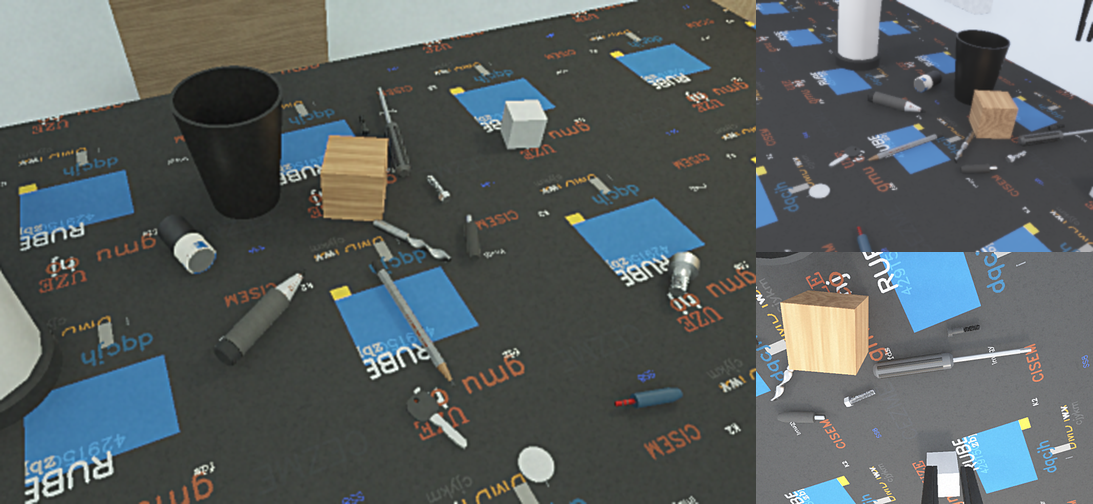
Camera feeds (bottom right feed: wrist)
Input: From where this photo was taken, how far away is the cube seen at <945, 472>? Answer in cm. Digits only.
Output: 29.5
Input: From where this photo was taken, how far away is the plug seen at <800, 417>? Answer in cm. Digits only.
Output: 29.2
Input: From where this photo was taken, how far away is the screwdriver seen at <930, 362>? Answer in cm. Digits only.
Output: 25.9
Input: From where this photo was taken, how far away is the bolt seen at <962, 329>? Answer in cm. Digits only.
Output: 25.4
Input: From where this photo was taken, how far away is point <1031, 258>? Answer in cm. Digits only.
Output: 23.2
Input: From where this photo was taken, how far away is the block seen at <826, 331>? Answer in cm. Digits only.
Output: 20.8
